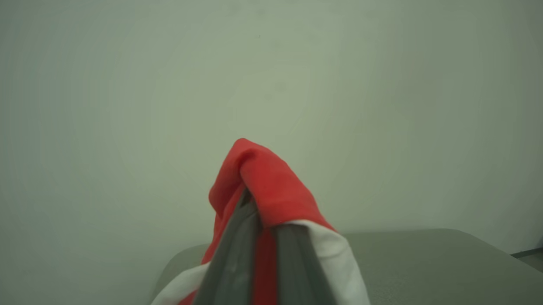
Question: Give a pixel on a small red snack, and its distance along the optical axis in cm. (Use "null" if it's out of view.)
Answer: null

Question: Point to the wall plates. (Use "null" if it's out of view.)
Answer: null

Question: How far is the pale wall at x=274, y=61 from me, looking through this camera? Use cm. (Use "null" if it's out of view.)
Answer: I'd estimate 51.9 cm.

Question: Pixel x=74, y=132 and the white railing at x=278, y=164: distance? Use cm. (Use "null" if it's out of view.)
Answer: null

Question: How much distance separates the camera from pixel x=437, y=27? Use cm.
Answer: It's roughly 55.9 cm from the lens.

